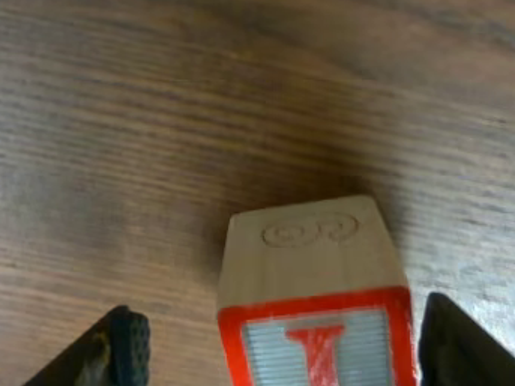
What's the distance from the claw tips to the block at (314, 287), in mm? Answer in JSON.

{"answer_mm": 25}

